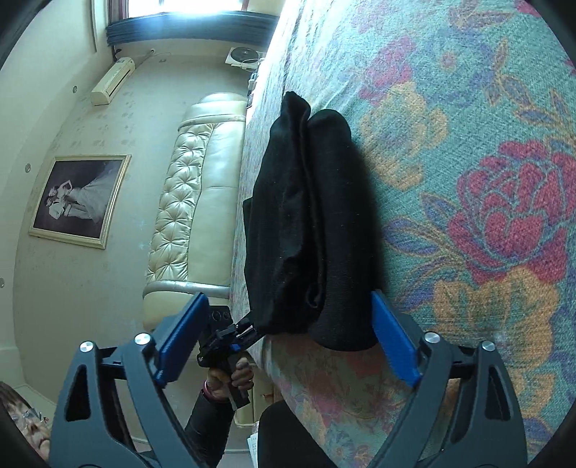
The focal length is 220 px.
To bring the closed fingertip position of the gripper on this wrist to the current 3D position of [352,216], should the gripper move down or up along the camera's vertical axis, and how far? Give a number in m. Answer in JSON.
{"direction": "up", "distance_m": 0.046}

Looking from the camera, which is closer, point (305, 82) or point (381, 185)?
point (381, 185)

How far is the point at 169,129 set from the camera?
66.61 inches

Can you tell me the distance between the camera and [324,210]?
0.139 meters

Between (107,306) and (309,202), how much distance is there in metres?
1.820

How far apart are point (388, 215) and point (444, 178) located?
4.6 centimetres

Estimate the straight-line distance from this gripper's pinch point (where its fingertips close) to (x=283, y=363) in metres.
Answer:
0.228

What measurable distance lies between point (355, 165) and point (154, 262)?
140.9 centimetres

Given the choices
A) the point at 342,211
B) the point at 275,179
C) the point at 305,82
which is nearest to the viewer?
the point at 342,211

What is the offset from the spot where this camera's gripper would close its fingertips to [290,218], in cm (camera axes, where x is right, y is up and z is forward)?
(0.0, 4.7, 2.8)

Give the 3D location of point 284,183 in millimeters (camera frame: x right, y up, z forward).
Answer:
(-3, 38, 165)

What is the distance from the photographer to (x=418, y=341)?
0.066 m

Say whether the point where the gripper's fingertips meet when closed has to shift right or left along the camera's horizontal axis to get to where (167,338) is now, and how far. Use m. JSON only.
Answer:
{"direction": "left", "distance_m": 0.050}

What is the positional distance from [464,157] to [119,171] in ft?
7.045

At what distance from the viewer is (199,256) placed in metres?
1.208

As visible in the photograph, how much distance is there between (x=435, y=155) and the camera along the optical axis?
0.288 ft

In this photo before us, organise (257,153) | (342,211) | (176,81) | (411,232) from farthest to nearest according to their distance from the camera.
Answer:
(176,81), (257,153), (342,211), (411,232)

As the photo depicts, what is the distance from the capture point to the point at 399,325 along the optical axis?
0.076 meters

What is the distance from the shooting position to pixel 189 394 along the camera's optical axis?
3.615ft

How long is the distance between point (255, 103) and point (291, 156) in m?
1.317

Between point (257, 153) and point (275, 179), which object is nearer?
point (275, 179)

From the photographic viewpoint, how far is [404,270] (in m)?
0.107

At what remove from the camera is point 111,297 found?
1.199m

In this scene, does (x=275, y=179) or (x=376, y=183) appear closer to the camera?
(x=376, y=183)

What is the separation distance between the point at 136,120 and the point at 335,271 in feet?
8.150

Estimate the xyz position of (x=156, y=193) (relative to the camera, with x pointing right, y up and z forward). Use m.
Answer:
(-1.067, 0.317, 1.515)

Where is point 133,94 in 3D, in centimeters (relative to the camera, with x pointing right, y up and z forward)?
(-181.7, 161.6, 169.3)
